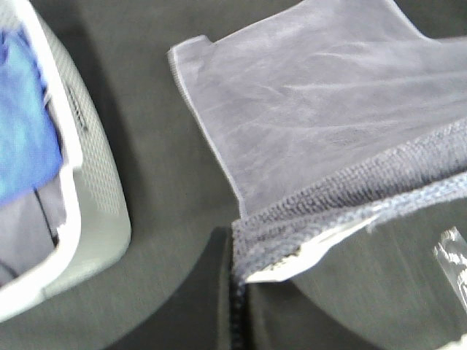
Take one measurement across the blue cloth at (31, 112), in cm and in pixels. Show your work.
True size ≈ 17.5 cm
Opposite edges: (31, 48), (31, 190)
Size in pixels = 190 - 48 = 142 px
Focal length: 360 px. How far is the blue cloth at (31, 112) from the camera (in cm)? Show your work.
Distance = focal length · true size / size in pixels = 360 · 17.5 / 142 = 44.4 cm
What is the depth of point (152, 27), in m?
0.537
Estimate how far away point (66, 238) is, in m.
0.281
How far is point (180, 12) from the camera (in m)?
0.542
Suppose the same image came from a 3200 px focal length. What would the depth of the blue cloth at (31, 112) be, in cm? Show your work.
Distance = focal length · true size / size in pixels = 3200 · 17.5 / 142 = 394.4 cm
